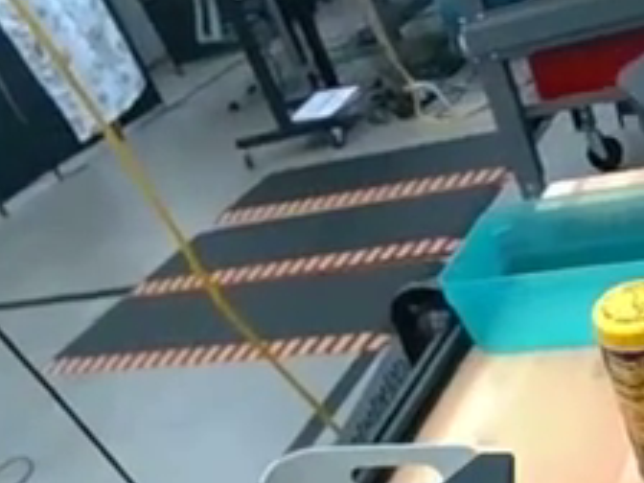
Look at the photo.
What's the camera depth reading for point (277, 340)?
Roughly 2.89 meters.
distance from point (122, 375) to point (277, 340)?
Roughly 0.57 meters.
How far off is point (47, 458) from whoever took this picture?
Roughly 2.83 meters.
